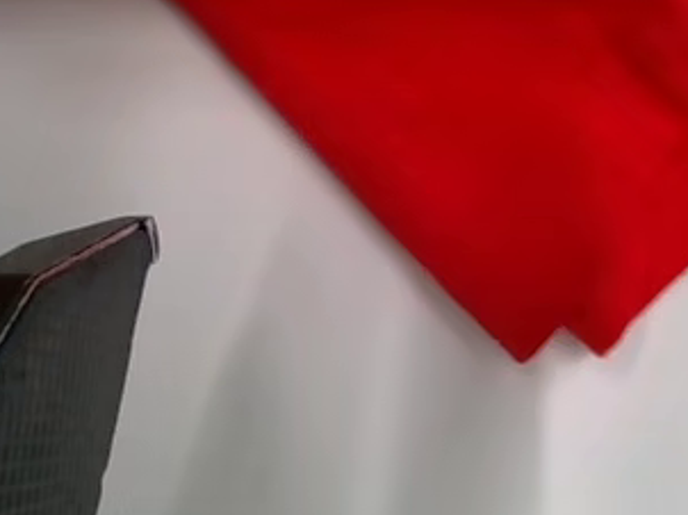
The camera sees the point at (276,281) at a depth of 137 mm.
The camera sees the point at (402,260) at a depth of 143 mm.
The camera sees the point at (604,110) at a depth of 162 mm.
The camera sees the point at (572,1) at a depth of 167 mm.
The camera sees the point at (78,99) at a depth of 136 mm.
